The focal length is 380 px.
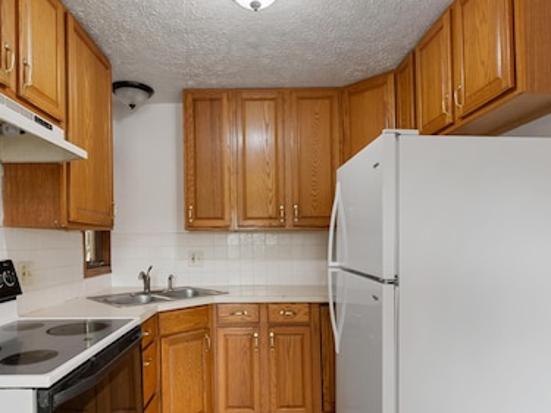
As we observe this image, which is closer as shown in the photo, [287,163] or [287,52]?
[287,52]

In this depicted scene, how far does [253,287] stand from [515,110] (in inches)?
75.0

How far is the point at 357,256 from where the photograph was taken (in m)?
1.65

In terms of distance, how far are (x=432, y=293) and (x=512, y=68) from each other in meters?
0.87

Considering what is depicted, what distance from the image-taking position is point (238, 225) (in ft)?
8.88

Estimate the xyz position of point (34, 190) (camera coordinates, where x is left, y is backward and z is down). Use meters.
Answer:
(1.13, -1.71, -0.07)

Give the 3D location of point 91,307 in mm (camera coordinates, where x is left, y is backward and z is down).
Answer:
(997, -1950, 552)

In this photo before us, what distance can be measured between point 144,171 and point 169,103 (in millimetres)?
559

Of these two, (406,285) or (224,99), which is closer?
(406,285)

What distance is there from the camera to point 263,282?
2966mm

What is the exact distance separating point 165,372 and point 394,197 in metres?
1.59

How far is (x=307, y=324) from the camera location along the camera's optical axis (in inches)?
95.6

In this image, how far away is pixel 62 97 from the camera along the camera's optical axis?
1.71m

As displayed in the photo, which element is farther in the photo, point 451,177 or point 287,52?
point 287,52

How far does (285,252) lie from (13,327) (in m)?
1.93

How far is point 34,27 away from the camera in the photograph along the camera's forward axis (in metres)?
1.50

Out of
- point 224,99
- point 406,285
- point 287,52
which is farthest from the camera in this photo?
point 224,99

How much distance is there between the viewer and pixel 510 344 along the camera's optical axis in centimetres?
138

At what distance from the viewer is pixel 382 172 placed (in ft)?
4.54

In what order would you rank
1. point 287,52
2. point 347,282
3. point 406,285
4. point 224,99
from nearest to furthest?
point 406,285
point 347,282
point 287,52
point 224,99

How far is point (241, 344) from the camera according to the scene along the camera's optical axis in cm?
238

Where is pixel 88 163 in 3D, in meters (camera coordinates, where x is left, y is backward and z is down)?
(0.97, -1.93, -0.21)

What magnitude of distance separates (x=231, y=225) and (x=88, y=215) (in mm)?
1021
